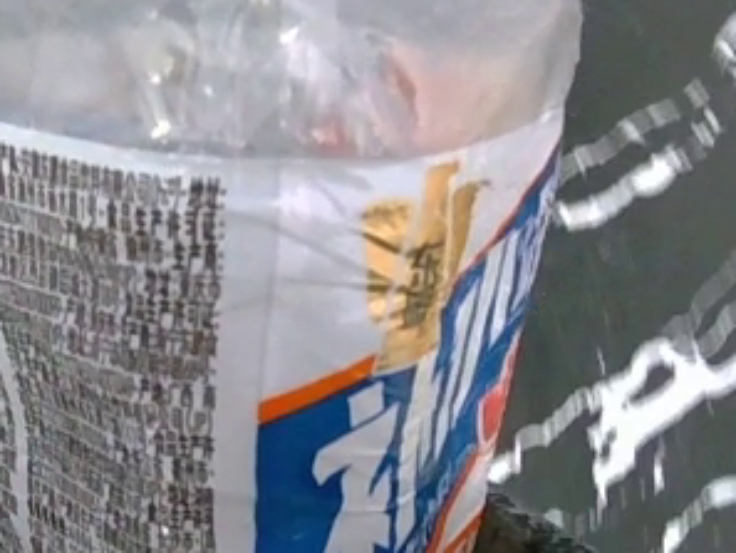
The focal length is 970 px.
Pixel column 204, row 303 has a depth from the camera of 0.076 m.
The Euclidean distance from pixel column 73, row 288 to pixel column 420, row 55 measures 0.034 m.
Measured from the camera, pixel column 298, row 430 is 0.082 m away.
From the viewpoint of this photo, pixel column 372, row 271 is 0.079 m away.
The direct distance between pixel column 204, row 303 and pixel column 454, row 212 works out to 0.022 m.
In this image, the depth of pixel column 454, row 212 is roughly 0.082 m.
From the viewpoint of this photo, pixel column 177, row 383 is 0.079 m away.
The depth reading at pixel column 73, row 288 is 0.078 m.
